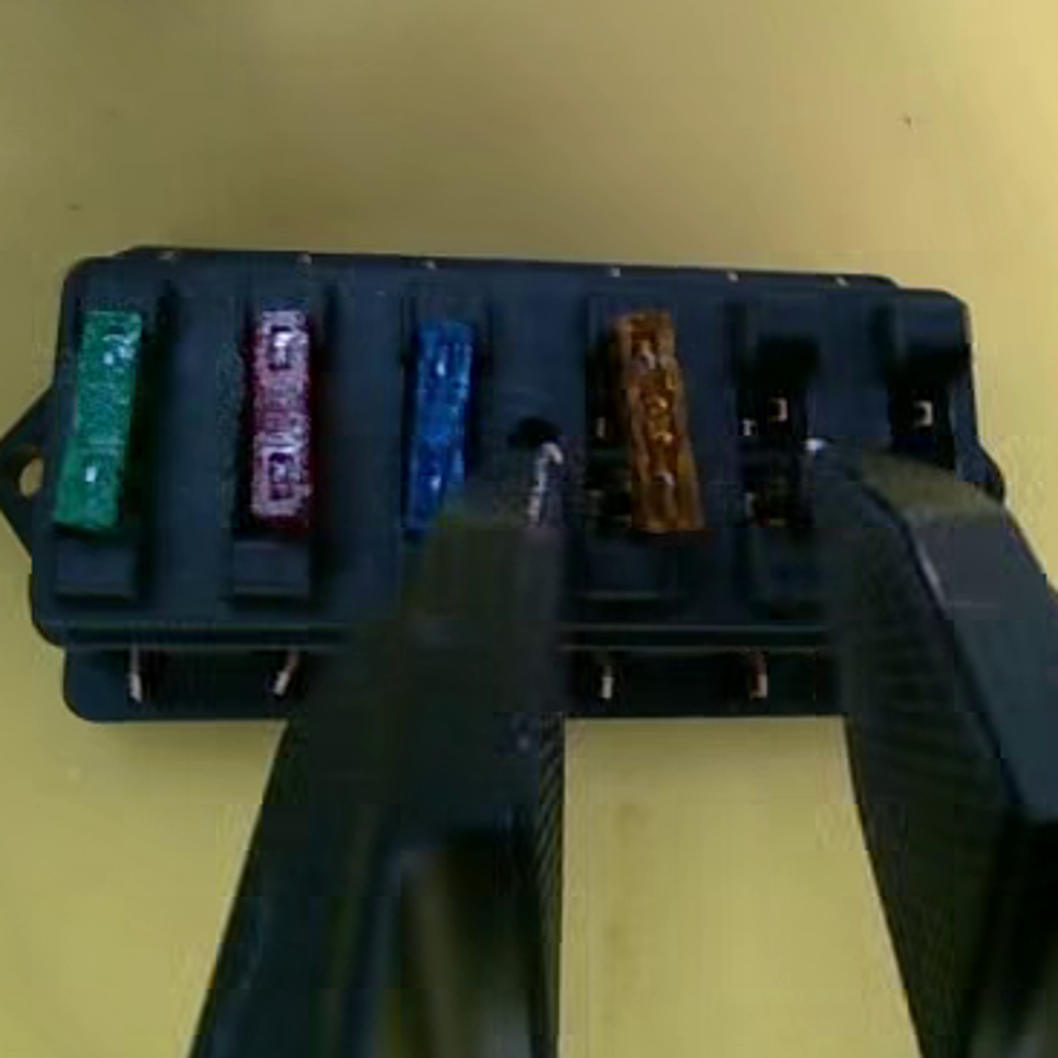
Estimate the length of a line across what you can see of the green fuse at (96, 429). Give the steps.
Actual size: about 2.0 cm
Endpoints: (80, 527), (116, 311)
Apparent size = sqrt((116 - 80)^2 + (527 - 311)^2) = 219 px
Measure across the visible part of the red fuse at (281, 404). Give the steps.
Actual size: about 2.1 cm
Endpoints: (281, 309), (281, 529)
Apparent size = 529 - 309 = 220 px
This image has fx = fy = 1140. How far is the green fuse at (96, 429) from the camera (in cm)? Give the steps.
Distance = focal length * actual size / apparent size = 1140 * 2.0 / 219 = 10.4 cm
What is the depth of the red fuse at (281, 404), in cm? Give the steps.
Distance = focal length * actual size / apparent size = 1140 * 2.1 / 220 = 10.9 cm
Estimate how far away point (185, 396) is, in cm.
11.0
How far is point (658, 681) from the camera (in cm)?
12.3
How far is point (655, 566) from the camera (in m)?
0.11
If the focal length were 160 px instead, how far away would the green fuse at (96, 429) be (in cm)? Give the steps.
Distance = focal length * actual size / apparent size = 160 * 2.0 / 219 = 1.5 cm
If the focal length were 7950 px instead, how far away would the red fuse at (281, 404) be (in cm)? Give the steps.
Distance = focal length * actual size / apparent size = 7950 * 2.1 / 220 = 75.9 cm
